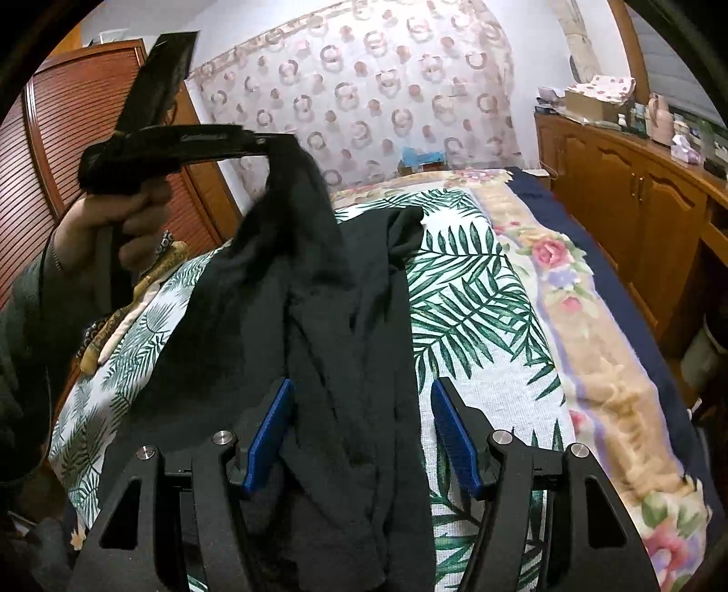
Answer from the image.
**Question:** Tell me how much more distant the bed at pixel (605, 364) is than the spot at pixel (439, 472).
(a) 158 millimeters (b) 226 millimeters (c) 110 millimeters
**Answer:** b

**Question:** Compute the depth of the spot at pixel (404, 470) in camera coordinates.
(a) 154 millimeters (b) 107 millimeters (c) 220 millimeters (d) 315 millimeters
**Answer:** b

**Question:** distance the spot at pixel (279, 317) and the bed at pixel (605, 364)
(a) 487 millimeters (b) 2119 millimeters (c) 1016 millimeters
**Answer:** a

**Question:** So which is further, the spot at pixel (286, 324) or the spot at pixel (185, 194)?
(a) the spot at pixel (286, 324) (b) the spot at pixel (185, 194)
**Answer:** b

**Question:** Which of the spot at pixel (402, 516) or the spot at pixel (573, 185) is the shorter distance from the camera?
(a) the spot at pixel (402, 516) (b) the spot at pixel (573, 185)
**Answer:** a

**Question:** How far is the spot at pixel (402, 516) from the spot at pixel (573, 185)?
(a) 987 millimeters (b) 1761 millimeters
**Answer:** b

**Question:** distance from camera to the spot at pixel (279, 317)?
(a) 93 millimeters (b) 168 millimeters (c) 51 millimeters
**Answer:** b

